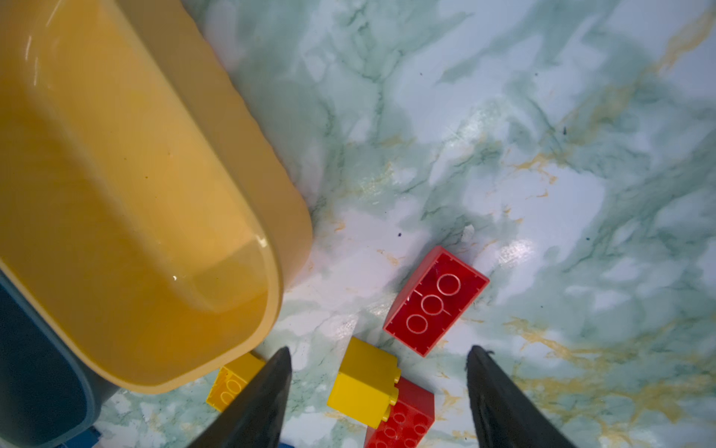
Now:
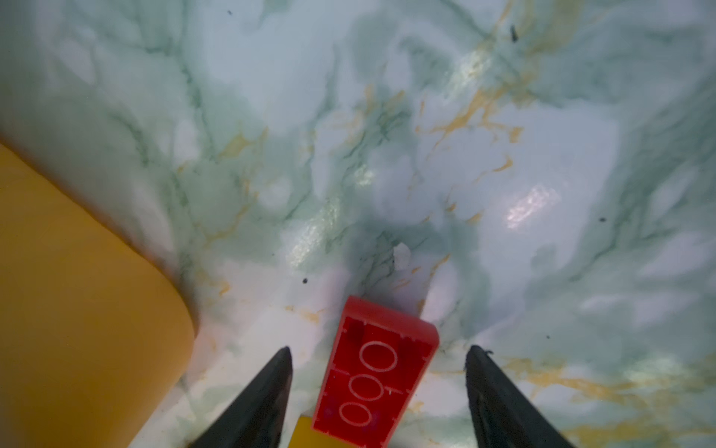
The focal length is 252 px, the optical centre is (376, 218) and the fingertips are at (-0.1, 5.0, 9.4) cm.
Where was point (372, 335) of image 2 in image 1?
[450, 269]
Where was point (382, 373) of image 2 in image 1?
[446, 296]
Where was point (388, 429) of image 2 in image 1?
[434, 338]
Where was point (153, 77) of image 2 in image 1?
[358, 90]
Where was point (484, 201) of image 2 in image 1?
[526, 212]
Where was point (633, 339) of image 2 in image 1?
[590, 319]
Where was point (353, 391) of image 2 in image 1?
[422, 306]
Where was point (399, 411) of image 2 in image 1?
[447, 326]
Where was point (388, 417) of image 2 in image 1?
[437, 330]
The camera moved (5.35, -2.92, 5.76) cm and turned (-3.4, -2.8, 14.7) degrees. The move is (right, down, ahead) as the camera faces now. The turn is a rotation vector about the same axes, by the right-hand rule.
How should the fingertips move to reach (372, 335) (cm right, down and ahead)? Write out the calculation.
Same point in image 1: (450, 269)
Lens distortion: small
Corrected for the turn = (450, 269) rotated by (3.4, 2.8, -14.7) degrees = (472, 232)
Shift in y = 232 - 335 = -103 px
Pixels from centre = 232 - 218 = 14 px
Depth = (focal length * move down - pixels from centre * move ahead) / shift = (252 * (-2.92) - 14 * 5.76) / (-103) = (-735.84 - 80.64) / (-103) = -816.48 / (-103) = 7.9 cm
Right of the camera ~ -0.1 cm
Down from the camera ~ 3.5 cm
Offset = (right, down, depth) - fingertips = (-0.1, 3.5, 7.9) - (-0.1, 5.0, 9.4) = (0.0, -1.5, -1.5) cm
If I closed now, would that point be between the fingertips? no
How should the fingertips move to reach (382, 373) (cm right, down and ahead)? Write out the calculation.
Same point in image 1: (446, 296)
Lens distortion: small
Corrected for the turn = (446, 296) rotated by (3.4, 2.8, -14.7) degrees = (474, 259)
Shift in y = 259 - 373 = -114 px
Pixels from centre = 259 - 218 = 41 px
Depth = (focal length * move down - pixels from centre * move ahead) / shift = (252 * (-2.92) - 41 * 5.76) / (-114) = (-735.84 - 236.16) / (-114) = -972 / (-114) = 8.5 cm
Right of the camera ~ 0.2 cm
Down from the camera ~ 4.9 cm
Offset = (right, down, depth) - fingertips = (0.2, 4.9, 8.5) - (-0.1, 5.0, 9.4) = (0.3, -0.1, -0.9) cm
If I closed now, would that point be between the fingertips? yes
